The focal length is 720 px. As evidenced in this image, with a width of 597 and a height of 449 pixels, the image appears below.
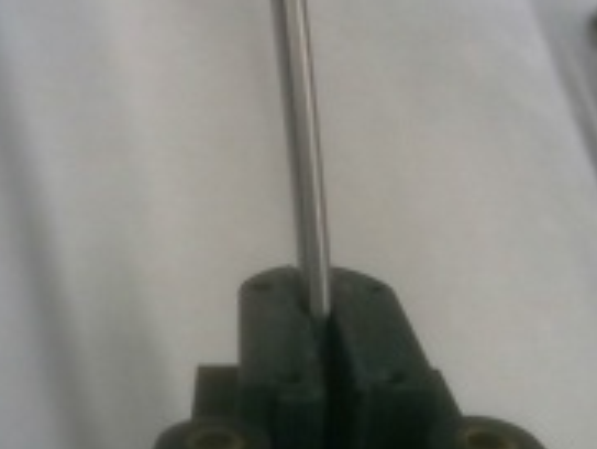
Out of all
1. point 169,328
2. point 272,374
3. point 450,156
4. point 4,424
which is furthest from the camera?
point 450,156

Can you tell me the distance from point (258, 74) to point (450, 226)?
60 millimetres

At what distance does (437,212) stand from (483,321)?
0.094 feet

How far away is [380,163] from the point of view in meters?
0.177

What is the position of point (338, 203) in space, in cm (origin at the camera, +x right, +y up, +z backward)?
(0.9, 0.5, -16.7)

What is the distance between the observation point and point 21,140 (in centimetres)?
13.4

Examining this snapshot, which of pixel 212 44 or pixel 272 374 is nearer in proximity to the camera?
pixel 272 374

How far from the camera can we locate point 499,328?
178 mm

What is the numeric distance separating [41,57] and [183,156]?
3.4 cm

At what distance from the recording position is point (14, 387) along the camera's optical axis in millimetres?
118

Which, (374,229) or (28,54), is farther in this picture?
(374,229)

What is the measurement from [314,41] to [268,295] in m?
0.102

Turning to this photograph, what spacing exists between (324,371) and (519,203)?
126mm

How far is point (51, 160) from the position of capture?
0.136m

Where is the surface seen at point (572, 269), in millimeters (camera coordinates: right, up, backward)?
(73, -12, -198)

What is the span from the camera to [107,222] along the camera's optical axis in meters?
0.137

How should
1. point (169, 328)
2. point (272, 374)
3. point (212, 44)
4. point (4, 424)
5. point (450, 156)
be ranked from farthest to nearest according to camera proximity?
1. point (450, 156)
2. point (212, 44)
3. point (169, 328)
4. point (4, 424)
5. point (272, 374)

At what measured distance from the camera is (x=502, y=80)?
212 millimetres

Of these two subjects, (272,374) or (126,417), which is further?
(126,417)

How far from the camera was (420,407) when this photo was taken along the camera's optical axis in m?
0.074

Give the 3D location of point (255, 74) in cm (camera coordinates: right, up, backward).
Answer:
(-1.0, 3.4, -16.8)

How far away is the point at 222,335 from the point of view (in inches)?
5.53

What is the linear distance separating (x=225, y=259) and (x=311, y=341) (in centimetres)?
6.5
